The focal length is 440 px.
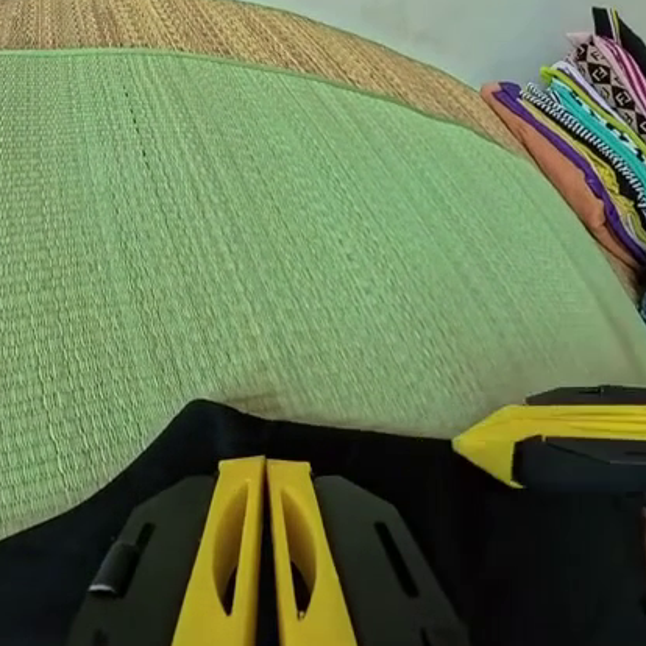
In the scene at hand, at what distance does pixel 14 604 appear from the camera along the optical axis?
0.108 metres

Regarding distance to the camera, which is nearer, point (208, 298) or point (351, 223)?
point (208, 298)

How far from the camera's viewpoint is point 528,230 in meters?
0.555

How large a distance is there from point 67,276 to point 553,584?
1.153 feet

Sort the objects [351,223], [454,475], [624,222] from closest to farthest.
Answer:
1. [454,475]
2. [351,223]
3. [624,222]

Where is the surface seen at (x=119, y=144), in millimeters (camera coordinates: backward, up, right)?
(-301, 141, -141)

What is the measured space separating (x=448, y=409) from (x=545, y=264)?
0.330 metres

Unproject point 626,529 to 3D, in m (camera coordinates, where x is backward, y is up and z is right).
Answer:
(-0.306, -0.153, 0.273)

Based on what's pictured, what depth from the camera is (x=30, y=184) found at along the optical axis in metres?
0.246

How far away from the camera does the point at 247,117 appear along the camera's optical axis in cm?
39.3

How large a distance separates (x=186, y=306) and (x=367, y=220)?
18.8cm

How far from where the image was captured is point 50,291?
20.7 centimetres

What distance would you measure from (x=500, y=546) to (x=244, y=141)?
35.6cm

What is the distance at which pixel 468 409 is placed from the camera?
0.294m

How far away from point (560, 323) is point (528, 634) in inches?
13.02

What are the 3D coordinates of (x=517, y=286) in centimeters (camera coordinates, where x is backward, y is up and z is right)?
(-44.0, 4.7, 19.6)

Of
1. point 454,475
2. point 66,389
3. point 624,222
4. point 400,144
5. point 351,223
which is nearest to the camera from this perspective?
point 66,389

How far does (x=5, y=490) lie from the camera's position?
0.462ft

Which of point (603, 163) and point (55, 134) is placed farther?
point (603, 163)

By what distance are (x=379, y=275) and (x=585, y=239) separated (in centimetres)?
55.6

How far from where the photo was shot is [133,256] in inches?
9.58

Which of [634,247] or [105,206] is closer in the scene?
[105,206]

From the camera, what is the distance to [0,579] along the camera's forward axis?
0.366 feet
